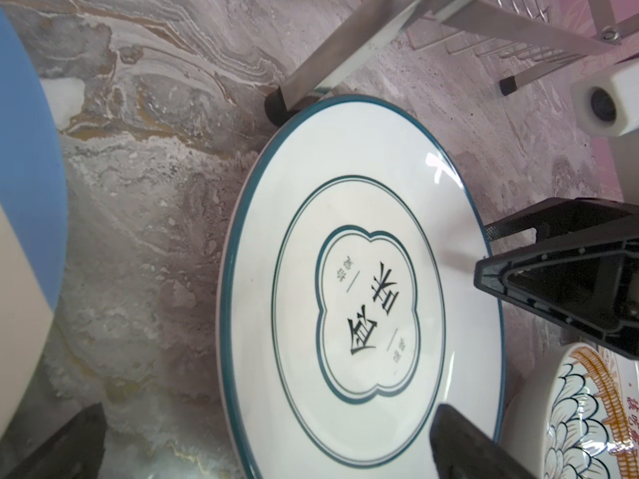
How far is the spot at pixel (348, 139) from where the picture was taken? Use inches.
6.7 in
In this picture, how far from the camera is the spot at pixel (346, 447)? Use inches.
6.2 in
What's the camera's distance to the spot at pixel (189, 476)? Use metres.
0.112 m
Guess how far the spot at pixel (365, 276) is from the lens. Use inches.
7.2 in
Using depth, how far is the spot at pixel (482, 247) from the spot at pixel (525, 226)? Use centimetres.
3.4 cm
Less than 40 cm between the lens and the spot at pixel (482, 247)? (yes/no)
Yes
